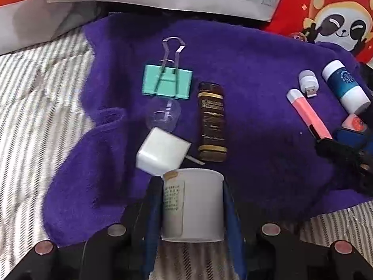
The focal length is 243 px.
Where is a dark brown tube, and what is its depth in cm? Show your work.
Position in the image: (212, 121)
Edge pixels: (199, 122), (225, 122)
Span in pixels = 225 - 199 = 26 px
Physical span ~ 2.3 cm
Depth = focal length * physical span / span in pixels = 243 * 2.3 / 26 = 21.5 cm
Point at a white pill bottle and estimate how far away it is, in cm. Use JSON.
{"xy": [194, 210], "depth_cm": 9.6}
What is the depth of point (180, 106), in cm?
21.9
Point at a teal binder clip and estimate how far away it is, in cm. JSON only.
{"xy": [167, 81], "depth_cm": 21.7}
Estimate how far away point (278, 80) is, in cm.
27.6
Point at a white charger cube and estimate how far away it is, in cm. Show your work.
Position in the image: (162, 152)
Edge pixels: (151, 174), (171, 134)
Span in pixels = sqrt((171 - 151)**2 + (174 - 134)**2) = 45 px
Physical span ~ 3.2 cm
Depth = focal length * physical span / span in pixels = 243 * 3.2 / 45 = 17.3 cm
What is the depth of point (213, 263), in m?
0.151
